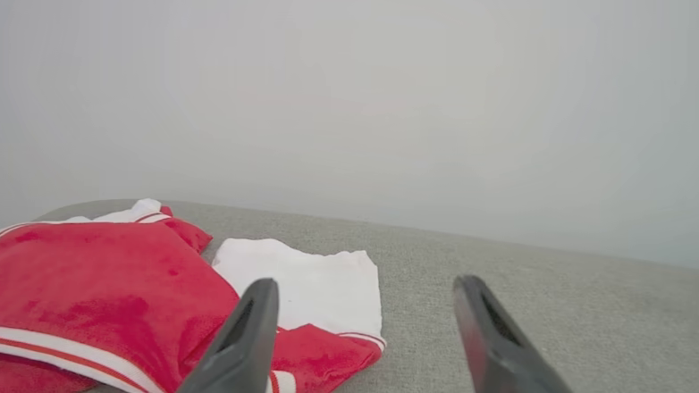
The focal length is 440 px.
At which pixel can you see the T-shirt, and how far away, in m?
(94, 308), 0.239 m

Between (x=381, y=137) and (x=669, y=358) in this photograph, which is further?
(x=381, y=137)

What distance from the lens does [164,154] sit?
60.6 centimetres

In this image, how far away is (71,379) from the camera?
0.240 meters

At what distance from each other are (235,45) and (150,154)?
0.193 metres

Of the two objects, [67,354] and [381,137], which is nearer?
[67,354]

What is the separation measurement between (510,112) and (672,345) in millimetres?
324

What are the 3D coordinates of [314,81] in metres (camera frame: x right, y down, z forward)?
(-0.044, -0.138, 0.551)

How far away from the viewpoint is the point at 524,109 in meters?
0.551

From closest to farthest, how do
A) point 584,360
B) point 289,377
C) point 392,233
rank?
point 289,377
point 584,360
point 392,233

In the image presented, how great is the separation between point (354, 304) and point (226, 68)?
1.168ft

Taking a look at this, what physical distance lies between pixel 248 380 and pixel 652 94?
0.618 m

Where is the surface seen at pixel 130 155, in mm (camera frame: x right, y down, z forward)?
(-295, -53, 608)

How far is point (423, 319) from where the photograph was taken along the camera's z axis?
1.059 feet

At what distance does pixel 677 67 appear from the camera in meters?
0.515

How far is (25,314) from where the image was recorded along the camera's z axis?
9.42 inches

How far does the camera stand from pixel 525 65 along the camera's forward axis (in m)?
0.522

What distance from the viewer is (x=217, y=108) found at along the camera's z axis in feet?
1.886
